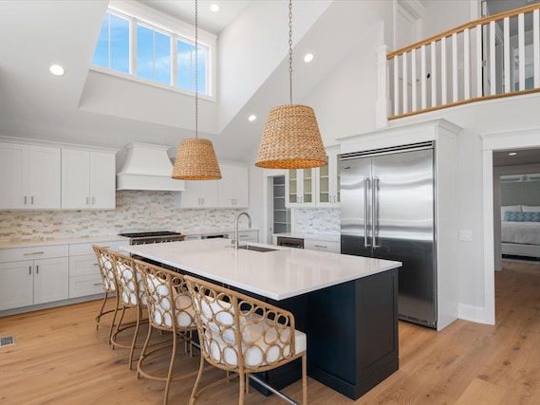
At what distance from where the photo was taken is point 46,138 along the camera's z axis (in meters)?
4.68

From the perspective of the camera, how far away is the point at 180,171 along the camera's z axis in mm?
3112

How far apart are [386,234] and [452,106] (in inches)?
70.1

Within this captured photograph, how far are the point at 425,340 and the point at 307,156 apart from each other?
8.01 feet

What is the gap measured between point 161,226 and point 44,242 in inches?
74.3

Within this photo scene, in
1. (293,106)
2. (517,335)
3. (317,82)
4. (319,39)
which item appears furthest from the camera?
(317,82)

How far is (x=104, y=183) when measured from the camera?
4.90 m

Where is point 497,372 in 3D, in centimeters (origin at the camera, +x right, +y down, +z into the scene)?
(184, 138, 274)

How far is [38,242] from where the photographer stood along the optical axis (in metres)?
4.38

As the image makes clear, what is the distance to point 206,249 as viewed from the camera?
348 centimetres

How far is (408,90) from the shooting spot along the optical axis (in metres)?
5.26

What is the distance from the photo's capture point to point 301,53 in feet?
15.9

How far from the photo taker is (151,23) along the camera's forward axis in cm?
495

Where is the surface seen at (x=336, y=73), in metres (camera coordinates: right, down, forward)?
(1.11, -2.16, 5.56)

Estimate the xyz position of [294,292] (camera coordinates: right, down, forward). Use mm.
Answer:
(138, 510, 1869)

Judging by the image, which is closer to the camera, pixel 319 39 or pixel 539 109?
pixel 539 109

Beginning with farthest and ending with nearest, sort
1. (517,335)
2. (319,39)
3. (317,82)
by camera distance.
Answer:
(317,82)
(319,39)
(517,335)

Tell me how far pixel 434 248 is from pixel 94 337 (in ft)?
12.2

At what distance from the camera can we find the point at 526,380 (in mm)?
2609

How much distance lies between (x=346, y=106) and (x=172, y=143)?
3.04m

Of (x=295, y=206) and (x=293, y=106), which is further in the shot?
(x=295, y=206)

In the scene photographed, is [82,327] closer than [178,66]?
Yes

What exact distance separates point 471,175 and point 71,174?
5238mm
